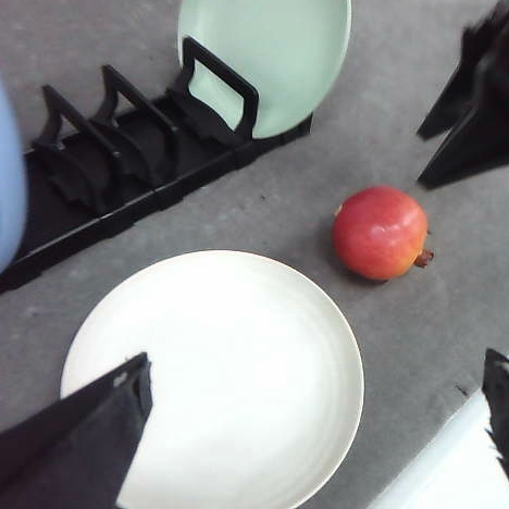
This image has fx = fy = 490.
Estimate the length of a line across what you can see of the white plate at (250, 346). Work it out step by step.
Physical span ≈ 20.6 cm
Opposite edges: (62, 380), (362, 380)
Apparent span = 362 - 62 = 300 px
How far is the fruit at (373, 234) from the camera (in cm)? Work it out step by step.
Physical span ≈ 8.1 cm
Opposite edges: (334, 244), (426, 221)
Apparent span = √((426 - 334)² + (244 - 221)²) = 95 px
Distance from the camera = focal length × physical span / apparent span = 490 × 8.1 / 95 = 41.8 cm
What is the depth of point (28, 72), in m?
0.535
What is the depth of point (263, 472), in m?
0.331
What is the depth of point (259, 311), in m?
0.402
